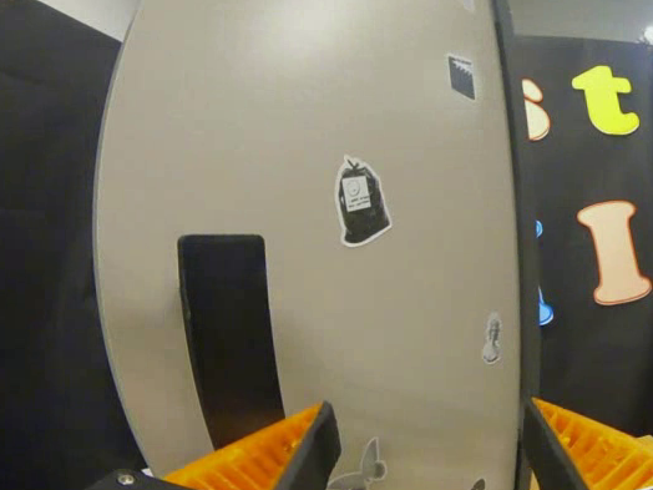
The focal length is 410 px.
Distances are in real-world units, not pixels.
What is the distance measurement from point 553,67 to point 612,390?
1.080 m

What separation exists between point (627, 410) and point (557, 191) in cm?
70.4

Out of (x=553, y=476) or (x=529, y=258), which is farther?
(x=529, y=258)

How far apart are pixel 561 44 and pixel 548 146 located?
1.517 ft

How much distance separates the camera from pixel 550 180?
2.932ft

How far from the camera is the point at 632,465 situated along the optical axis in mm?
74

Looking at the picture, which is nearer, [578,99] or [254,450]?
[254,450]

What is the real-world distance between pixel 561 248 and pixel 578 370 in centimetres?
35.9

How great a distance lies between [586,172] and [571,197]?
0.098 m

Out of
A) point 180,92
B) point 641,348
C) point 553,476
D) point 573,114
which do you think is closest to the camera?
point 553,476

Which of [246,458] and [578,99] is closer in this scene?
[246,458]

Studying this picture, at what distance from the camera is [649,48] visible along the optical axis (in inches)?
33.84

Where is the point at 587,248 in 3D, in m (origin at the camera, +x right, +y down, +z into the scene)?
(0.640, 0.016, 0.833)

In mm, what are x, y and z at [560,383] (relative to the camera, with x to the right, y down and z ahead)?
(549, 400, 801)

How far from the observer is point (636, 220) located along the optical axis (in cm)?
80.2

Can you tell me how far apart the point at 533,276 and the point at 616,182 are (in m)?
0.785

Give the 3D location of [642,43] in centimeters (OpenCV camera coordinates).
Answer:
(102.9, -80.3, 87.3)

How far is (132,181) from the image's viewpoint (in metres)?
0.160

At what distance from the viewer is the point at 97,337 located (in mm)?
882

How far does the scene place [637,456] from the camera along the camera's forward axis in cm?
7.6

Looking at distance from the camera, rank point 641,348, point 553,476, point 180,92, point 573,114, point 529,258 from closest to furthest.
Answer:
point 553,476
point 180,92
point 529,258
point 641,348
point 573,114

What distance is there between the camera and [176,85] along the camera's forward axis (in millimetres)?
172

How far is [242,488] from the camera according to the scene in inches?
3.82
